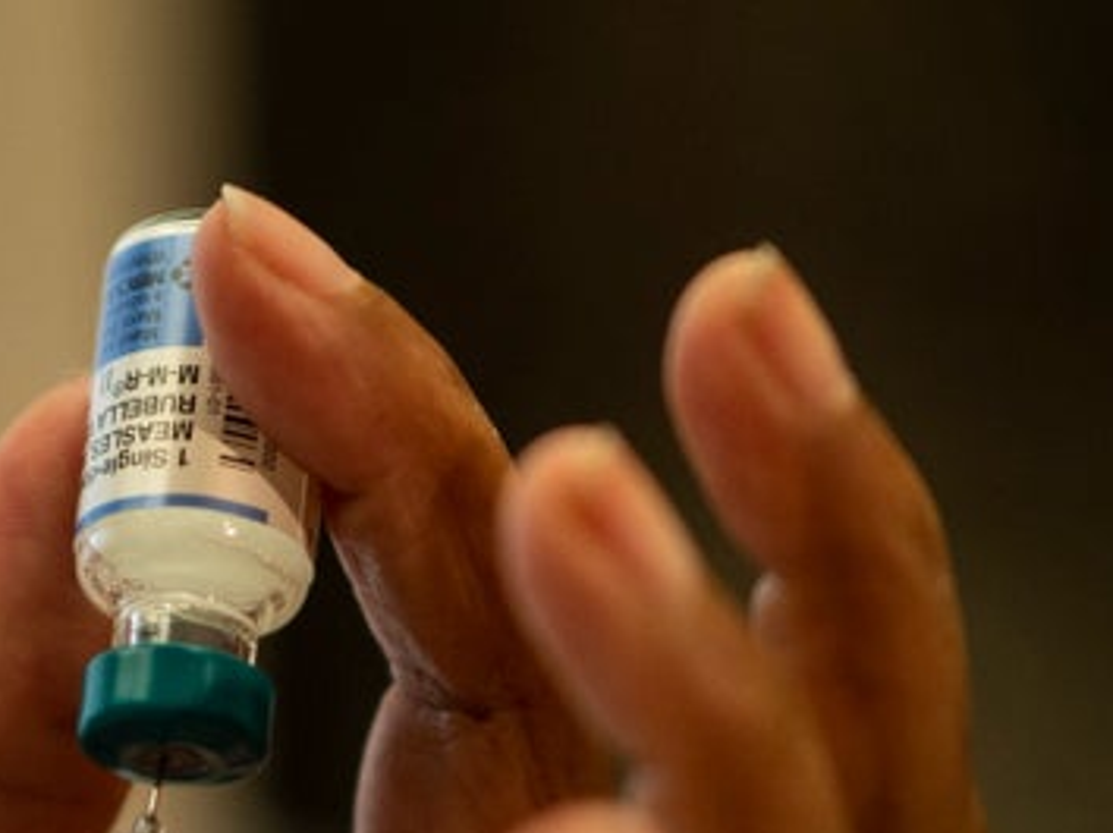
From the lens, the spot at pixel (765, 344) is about 18.6 centimetres away.
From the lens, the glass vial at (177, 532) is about 21.1 centimetres away.
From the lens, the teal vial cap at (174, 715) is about 20.3 centimetres away.
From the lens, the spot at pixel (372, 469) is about 22.0 centimetres away.
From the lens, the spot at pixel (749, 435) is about 18.7 centimetres away.
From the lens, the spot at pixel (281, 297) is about 21.1 centimetres away.
